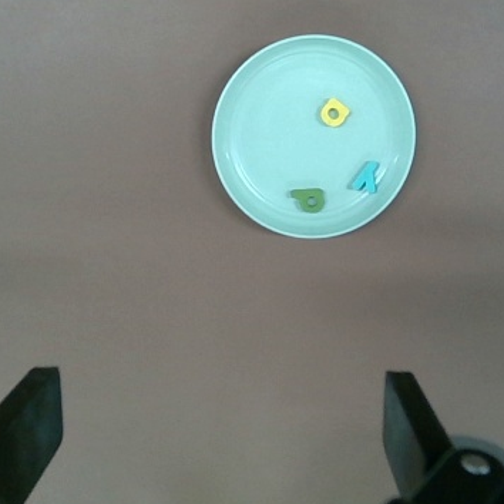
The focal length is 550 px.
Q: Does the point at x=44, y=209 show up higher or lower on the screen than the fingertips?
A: higher
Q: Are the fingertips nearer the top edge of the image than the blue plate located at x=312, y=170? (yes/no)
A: no
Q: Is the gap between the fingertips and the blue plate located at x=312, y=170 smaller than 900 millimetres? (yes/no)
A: yes
